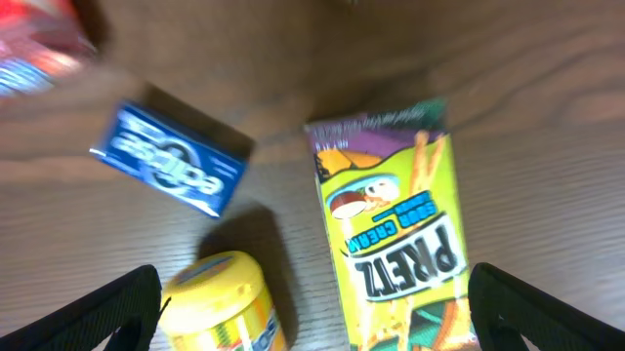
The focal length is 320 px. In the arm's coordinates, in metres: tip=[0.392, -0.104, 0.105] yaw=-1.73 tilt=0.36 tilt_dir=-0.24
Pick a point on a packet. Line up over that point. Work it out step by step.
Packet: pixel (383, 151)
Going straight down, the gripper lands at: (305, 216)
Error right in the image ≈ 0.042 m
Error up in the image ≈ 0.042 m
Image right, in the arm's axes = (cos(yaw), sin(yaw)) = (cos(-1.73), sin(-1.73)) = (-0.159, -0.987)
Image up, in the arm's axes = (-sin(yaw), cos(yaw)) = (0.987, -0.159)
Move = error right × image right + error up × image up = 0.042 × (-0.159, -0.987) + 0.042 × (0.987, -0.159) = (0.035, -0.048) m
Goal = tip + move = (0.392, -0.104) + (0.035, -0.048) = (0.427, -0.152) m
Length of the move = √(0.035² + (-0.048)²) = 0.059 m
Lined up already (within 0.02 m)? 0.059 ≥ 0.02, so no
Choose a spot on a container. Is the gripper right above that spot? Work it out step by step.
Container: pixel (218, 317)
Going straight down, the gripper lands at: (305, 216)
Error right in the image ≈ -0.044 m
Error up in the image ≈ -0.041 m
Image right, in the arm's axes = (cos(yaw), sin(yaw)) = (cos(-1.73), sin(-1.73)) = (-0.159, -0.987)
Image up, in the arm's axes = (-sin(yaw), cos(yaw)) = (0.987, -0.159)
Move = error right × image right + error up × image up = -0.044 × (-0.159, -0.987) + (-0.041) × (0.987, -0.159) = (-0.033, 0.050) m
Goal = tip + move = (0.392, -0.104) + (-0.033, 0.050) = (0.359, -0.054) m
Length of the move = √((-0.033)² + 0.050²) = 0.060 m
Lined up (within 0.02 m)? 0.060 ≥ 0.02, so no
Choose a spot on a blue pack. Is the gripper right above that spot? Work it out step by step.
Blue pack: pixel (150, 147)
Going straight down, the gripper lands at: (305, 216)
Error right in the image ≈ -0.087 m
Error up in the image ≈ 0.044 m
Image right, in the arm's axes = (cos(yaw), sin(yaw)) = (cos(-1.73), sin(-1.73)) = (-0.159, -0.987)
Image up, in the arm's axes = (-sin(yaw), cos(yaw)) = (0.987, -0.159)
Move = error right × image right + error up × image up = -0.087 × (-0.159, -0.987) + 0.044 × (0.987, -0.159) = (0.057, 0.079) m
Goal = tip + move = (0.392, -0.104) + (0.057, 0.079) = (0.449, -0.025) m
Length of the move = √(0.057² + 0.079²) = 0.097 m
Lined up (within 0.02 m)? 0.097 ≥ 0.02, so no
